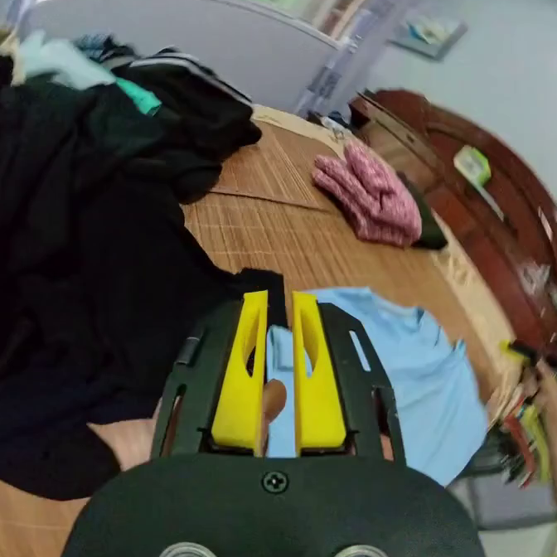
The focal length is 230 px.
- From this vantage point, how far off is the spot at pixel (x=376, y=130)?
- 131.9 centimetres or so.
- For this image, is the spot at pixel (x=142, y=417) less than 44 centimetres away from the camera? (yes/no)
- yes
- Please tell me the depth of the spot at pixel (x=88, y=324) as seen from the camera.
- Somewhere near 18.4 centimetres.
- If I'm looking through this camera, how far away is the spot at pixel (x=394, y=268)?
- That's 66.8 centimetres.
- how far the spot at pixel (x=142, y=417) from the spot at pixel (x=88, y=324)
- ~12.9 centimetres
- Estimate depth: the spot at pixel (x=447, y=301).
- I'd estimate 72.1 centimetres.
